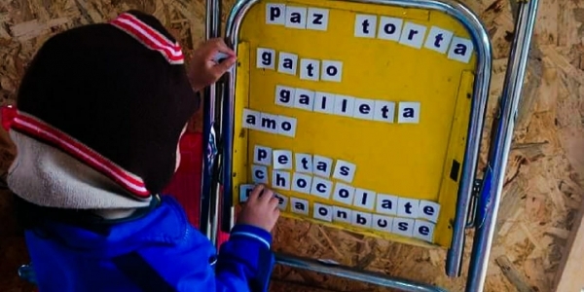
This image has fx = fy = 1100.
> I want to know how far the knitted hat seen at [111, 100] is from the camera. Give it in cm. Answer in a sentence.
In camera coordinates, the knitted hat seen at [111, 100] has a depth of 126.7 centimetres.
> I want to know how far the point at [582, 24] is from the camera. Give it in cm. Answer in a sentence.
In camera coordinates, the point at [582, 24] has a depth of 168.4 centimetres.
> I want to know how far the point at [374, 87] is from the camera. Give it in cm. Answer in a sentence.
In camera coordinates, the point at [374, 87] has a depth of 156.5 centimetres.
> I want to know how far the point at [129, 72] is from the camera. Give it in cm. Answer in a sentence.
In camera coordinates, the point at [129, 72] has a depth of 127.4 centimetres.
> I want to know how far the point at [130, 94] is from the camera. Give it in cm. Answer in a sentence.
In camera coordinates, the point at [130, 94] has a depth of 127.4 centimetres.
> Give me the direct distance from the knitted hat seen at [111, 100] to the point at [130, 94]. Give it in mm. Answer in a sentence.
The actual distance between the knitted hat seen at [111, 100] and the point at [130, 94] is close to 24 millimetres.
